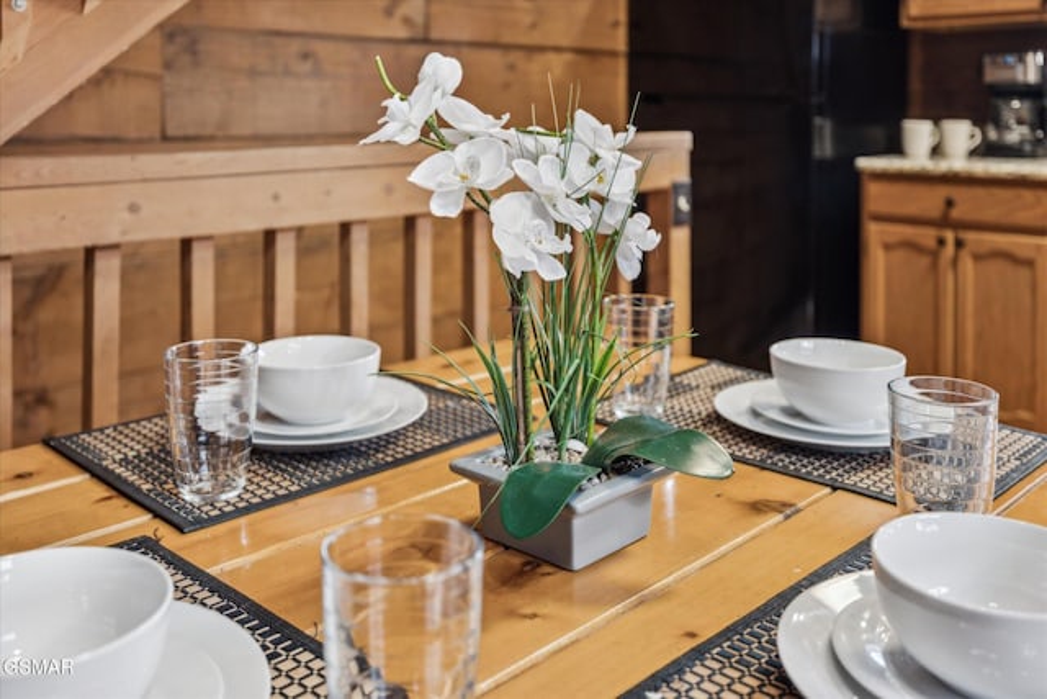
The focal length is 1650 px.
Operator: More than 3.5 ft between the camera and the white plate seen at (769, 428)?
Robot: yes
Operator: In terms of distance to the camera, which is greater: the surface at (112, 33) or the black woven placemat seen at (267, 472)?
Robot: surface at (112, 33)
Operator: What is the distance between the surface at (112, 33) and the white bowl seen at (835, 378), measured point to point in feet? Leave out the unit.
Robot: 4.4
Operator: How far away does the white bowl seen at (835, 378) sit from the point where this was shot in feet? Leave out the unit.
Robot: 5.5
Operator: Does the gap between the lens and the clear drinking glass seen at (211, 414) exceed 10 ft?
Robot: no
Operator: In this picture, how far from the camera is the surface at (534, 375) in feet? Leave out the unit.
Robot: 4.8
